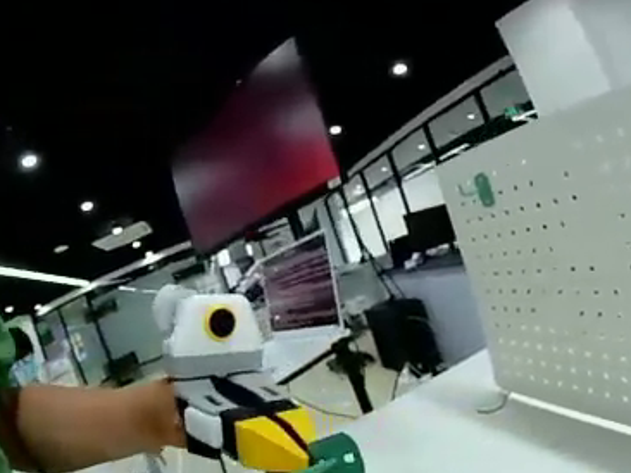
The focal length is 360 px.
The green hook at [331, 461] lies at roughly 14.5 cm from the camera.
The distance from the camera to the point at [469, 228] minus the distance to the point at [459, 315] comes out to -175.6 cm.
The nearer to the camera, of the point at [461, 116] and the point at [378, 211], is the point at [461, 116].
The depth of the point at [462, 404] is 50.4 cm.
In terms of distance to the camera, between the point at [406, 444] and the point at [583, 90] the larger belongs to the point at [583, 90].
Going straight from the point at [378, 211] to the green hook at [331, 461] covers 556.0 cm.
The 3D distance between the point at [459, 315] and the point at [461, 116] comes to 284.1 cm.
